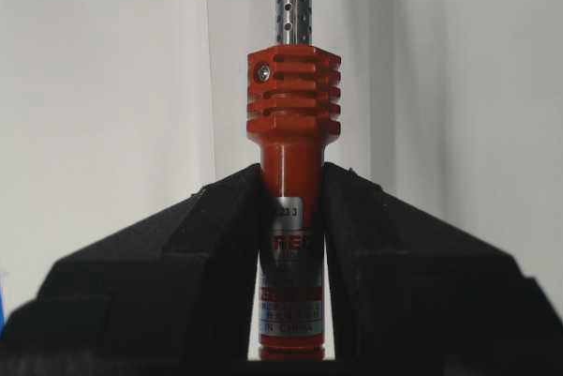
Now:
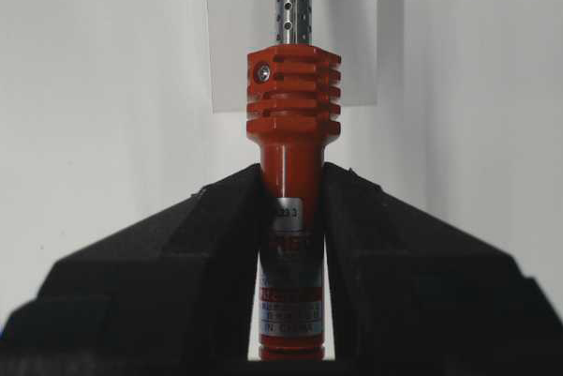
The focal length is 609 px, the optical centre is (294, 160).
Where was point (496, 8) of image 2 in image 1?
[485, 148]
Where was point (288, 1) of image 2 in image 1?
moved
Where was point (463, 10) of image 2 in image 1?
[454, 150]
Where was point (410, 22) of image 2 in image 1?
[404, 162]
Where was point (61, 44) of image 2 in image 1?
[82, 189]
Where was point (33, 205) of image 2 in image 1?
hidden
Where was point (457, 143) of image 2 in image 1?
hidden
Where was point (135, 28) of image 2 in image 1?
[149, 173]
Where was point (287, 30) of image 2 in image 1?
moved
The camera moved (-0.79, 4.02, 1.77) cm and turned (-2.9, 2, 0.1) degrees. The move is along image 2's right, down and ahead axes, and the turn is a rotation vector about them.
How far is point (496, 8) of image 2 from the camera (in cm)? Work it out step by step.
Match in image 1: (485, 148)
Lens distortion: small
Corrected for the turn = (485, 148) rotated by (2.9, -2, -0.1) degrees = (462, 117)
Disparity in y = 117 - 8 = 109 px
Pixels from centre = 117 - 160 = -43 px
Depth = (focal length × move down - pixels from centre × move ahead) / disparity = (609 × 4.02 - (-43) × 1.77) / 109 = (2448.18 - (-76.11)) / 109 = 2524.29 / 109 = 23.2 cm
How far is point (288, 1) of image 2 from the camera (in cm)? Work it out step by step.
Match in image 1: it moved, so can't triangulate
Depth ≈ 15.5 cm
